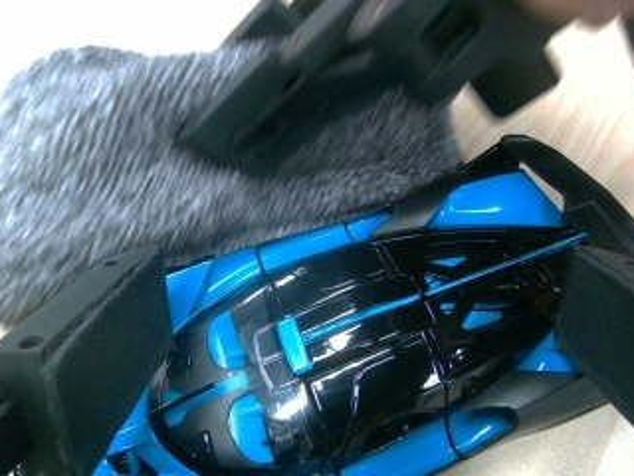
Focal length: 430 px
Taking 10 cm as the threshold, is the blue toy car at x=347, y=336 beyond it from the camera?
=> no
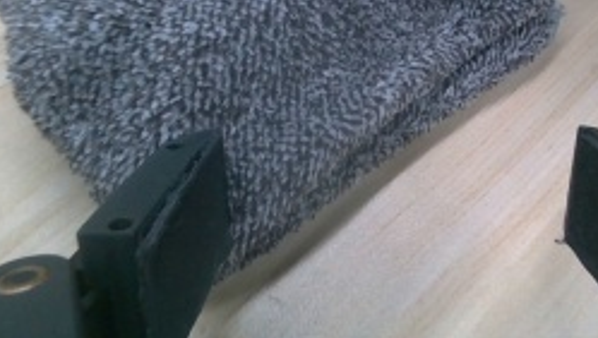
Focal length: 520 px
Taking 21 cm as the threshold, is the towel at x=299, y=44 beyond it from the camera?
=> no
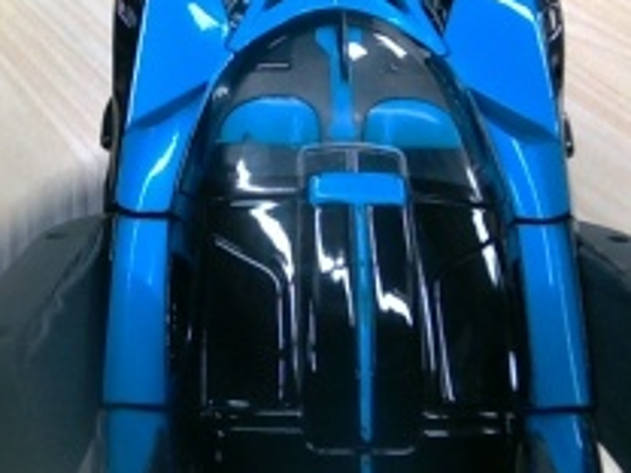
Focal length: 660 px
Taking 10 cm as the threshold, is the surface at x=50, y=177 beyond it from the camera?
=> yes
